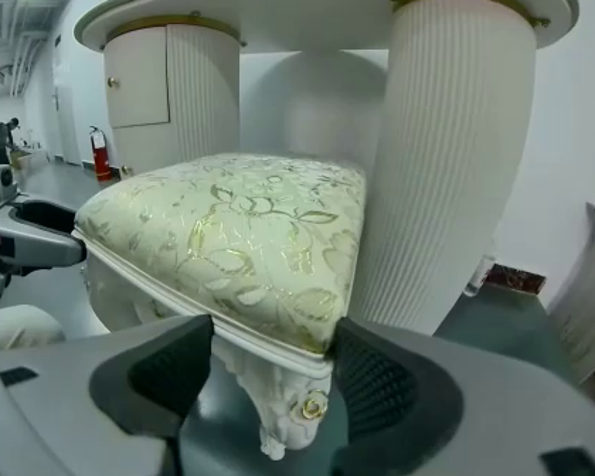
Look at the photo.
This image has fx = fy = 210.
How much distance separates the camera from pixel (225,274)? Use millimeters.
approximately 102 mm
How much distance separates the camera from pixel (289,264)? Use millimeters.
approximately 107 mm
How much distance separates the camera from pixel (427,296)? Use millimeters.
approximately 405 mm
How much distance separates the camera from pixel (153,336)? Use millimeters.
approximately 63 mm
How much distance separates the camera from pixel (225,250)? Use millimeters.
approximately 107 mm
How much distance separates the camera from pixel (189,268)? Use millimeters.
approximately 104 mm
